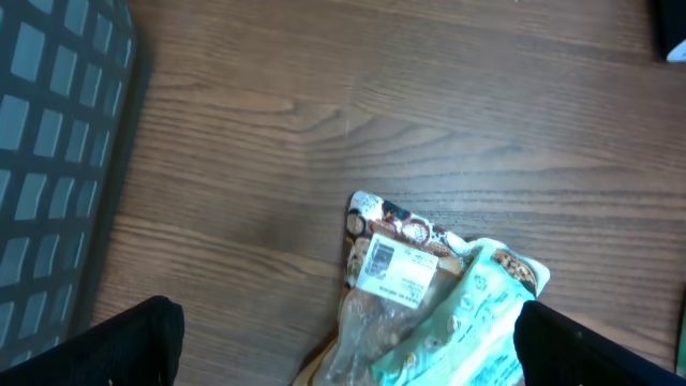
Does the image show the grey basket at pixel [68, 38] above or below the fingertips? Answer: The grey basket at pixel [68, 38] appears above the fingertips in the image.
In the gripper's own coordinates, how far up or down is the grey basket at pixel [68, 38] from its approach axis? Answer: The gripper should go 6.6 centimetres up.
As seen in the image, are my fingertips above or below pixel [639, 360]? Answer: In the image, the fingertips are above pixel [639, 360].
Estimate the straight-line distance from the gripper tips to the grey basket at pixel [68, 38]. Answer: 21.4 centimetres from the fingertips.
